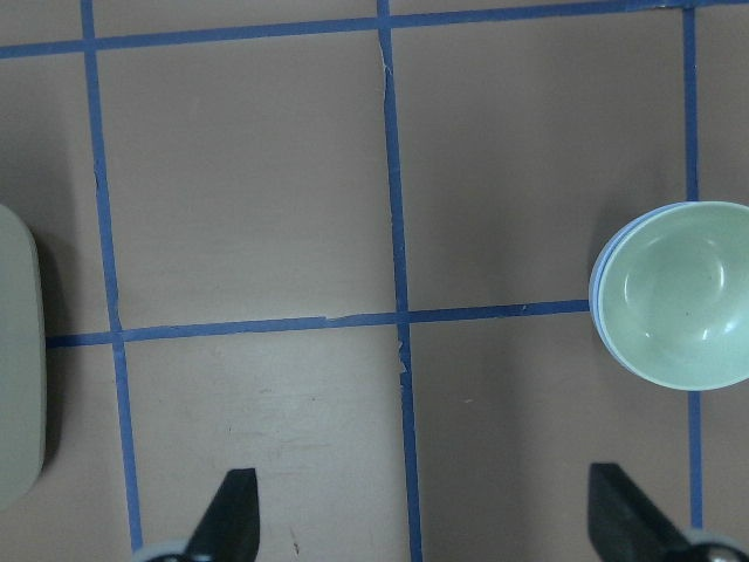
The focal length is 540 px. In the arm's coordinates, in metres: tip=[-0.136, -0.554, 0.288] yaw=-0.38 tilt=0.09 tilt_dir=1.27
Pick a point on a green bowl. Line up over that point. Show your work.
Green bowl: at (670, 309)
Spot straight below the gripper: (398, 343)
Error right in the image ≈ 0.220 m
Error up in the image ≈ 0.023 m
Image right, in the arm's axes = (cos(yaw), sin(yaw)) = (cos(-0.38), sin(-0.38)) = (0.929, -0.371)
Image up, in the arm's axes = (-sin(yaw), cos(yaw)) = (0.371, 0.929)
Move = error right × image right + error up × image up = 0.220 × (0.929, -0.371) + 0.023 × (0.371, 0.929) = (0.213, -0.060) m
Target = tip + move = (-0.136, -0.554) + (0.213, -0.060) = (0.077, -0.614) m
Distance to move = √(0.213² + (-0.060)²) = 0.221 m
Already lined up (within 0.02 m)? 0.221 ≥ 0.02, so no
